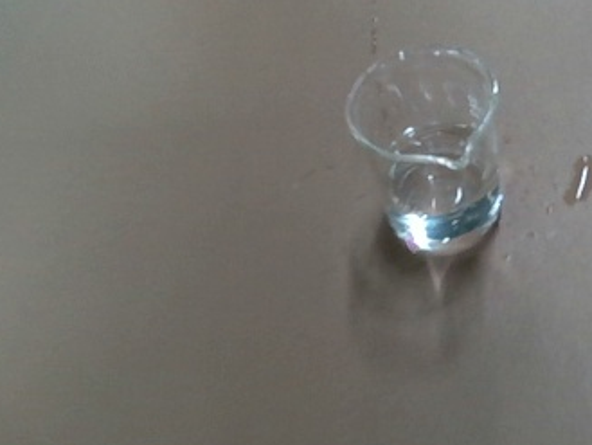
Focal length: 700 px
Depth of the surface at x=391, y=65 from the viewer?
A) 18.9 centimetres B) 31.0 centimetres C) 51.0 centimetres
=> B) 31.0 centimetres
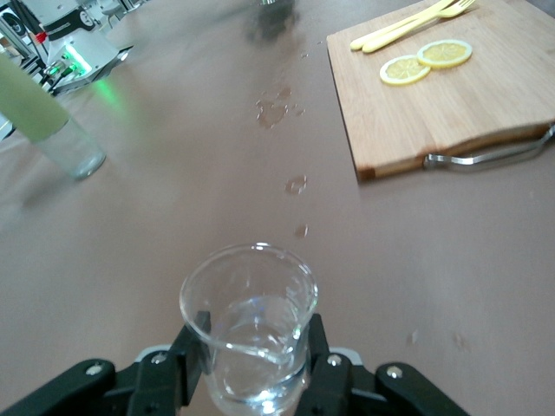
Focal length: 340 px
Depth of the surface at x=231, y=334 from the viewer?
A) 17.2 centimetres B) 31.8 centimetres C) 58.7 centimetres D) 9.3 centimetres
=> A) 17.2 centimetres
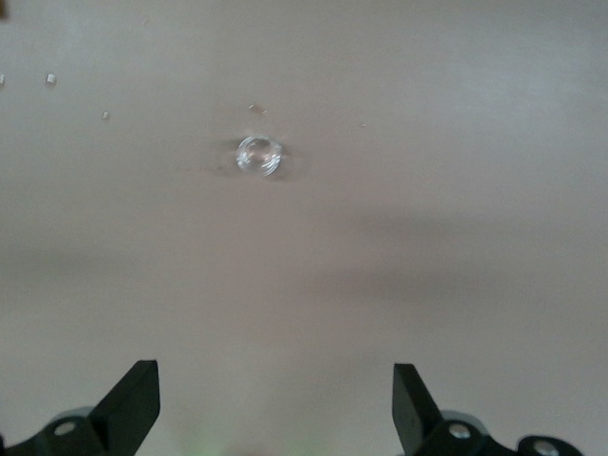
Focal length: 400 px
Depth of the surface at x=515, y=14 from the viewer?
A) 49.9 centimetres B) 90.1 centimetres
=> A) 49.9 centimetres
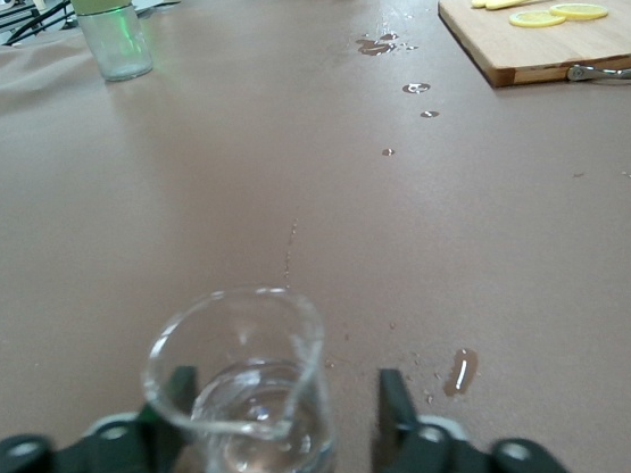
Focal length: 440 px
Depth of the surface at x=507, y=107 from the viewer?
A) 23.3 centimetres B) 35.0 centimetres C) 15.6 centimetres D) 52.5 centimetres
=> B) 35.0 centimetres
